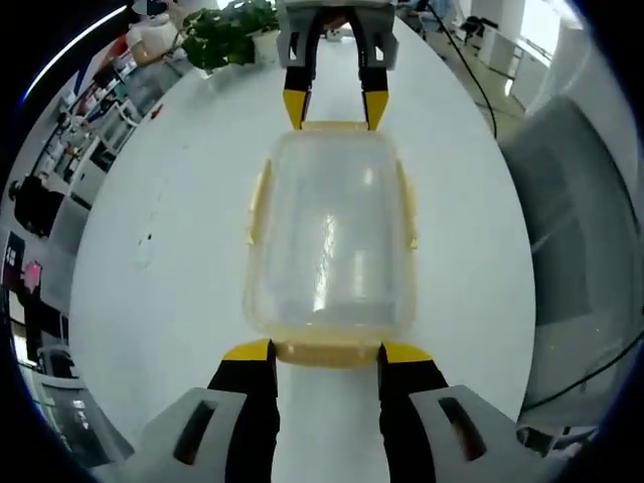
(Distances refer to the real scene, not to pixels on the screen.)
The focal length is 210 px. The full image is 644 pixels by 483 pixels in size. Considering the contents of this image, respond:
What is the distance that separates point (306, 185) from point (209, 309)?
0.615ft

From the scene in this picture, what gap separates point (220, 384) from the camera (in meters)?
0.062

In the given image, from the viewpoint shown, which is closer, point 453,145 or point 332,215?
point 332,215

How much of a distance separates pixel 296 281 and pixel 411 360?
0.140m

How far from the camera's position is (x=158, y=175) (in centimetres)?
33.9

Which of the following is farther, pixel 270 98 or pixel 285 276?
pixel 270 98

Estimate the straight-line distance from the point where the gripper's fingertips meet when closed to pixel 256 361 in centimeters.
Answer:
5.1

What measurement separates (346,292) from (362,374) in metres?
0.086

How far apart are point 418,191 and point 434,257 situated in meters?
0.083

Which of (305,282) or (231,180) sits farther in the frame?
(231,180)

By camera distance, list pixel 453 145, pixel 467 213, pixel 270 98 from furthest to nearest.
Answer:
pixel 270 98 → pixel 453 145 → pixel 467 213

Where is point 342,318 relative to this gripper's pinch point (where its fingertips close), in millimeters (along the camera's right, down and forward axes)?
(16, 17, 59)

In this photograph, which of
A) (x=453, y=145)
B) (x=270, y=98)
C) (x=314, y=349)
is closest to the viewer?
(x=314, y=349)

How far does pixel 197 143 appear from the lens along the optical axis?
1.135 feet

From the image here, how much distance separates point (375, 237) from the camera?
0.681ft

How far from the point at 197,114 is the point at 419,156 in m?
0.532

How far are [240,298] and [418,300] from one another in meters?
0.191

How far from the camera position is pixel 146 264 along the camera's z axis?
0.262m

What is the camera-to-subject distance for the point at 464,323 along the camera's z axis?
0.180 m

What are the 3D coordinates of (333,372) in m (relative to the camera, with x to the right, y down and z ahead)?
(0.006, 0.128, 0.183)

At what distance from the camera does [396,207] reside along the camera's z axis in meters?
0.218

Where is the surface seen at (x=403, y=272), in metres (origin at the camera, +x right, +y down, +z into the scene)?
(0.074, 0.029, 0.198)

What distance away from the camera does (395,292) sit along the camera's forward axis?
191 mm

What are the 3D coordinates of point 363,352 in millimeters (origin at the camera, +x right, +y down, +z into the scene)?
(20, 60, 105)

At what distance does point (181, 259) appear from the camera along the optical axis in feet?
0.829

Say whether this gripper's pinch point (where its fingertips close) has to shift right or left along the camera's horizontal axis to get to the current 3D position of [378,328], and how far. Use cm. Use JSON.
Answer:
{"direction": "right", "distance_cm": 4.9}

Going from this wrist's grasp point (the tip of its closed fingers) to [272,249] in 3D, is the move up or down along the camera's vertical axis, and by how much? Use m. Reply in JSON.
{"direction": "up", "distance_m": 0.044}
